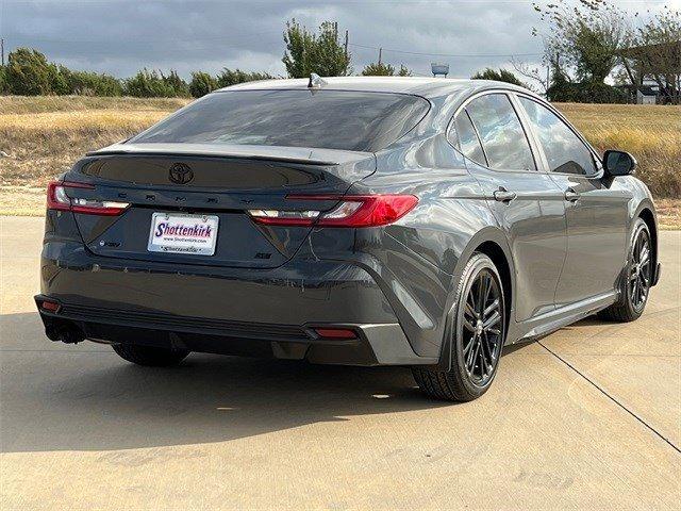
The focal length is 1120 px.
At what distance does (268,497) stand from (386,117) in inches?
81.8

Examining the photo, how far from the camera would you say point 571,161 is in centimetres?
684

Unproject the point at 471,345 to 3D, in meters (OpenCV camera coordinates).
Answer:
(0.63, 0.43, 5.32)

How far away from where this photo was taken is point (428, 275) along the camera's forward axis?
4848 millimetres

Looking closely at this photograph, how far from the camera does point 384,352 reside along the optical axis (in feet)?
15.4

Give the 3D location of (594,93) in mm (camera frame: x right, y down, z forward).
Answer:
(13850, -8856, 61000)

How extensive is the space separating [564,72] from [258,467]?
5744cm

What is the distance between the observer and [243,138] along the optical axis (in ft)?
16.9

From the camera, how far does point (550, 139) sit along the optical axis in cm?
664

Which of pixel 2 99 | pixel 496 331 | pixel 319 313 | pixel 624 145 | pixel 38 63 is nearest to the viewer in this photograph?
pixel 319 313

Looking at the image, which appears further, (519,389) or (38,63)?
(38,63)

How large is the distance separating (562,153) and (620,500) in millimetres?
3144

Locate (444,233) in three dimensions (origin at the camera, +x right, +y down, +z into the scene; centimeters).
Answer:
(46, -10, 495)

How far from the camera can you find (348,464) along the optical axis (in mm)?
4320

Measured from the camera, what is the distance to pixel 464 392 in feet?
17.2

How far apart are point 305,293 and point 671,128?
24129 mm

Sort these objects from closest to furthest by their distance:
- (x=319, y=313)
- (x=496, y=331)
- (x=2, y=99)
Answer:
(x=319, y=313)
(x=496, y=331)
(x=2, y=99)

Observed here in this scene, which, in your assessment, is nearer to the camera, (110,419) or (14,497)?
(14,497)

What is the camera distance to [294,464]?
430 centimetres

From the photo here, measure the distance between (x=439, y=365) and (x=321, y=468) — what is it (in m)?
0.98

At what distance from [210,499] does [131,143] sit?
82.3 inches

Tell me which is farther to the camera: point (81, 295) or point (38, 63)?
point (38, 63)

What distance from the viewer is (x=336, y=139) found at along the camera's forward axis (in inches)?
199
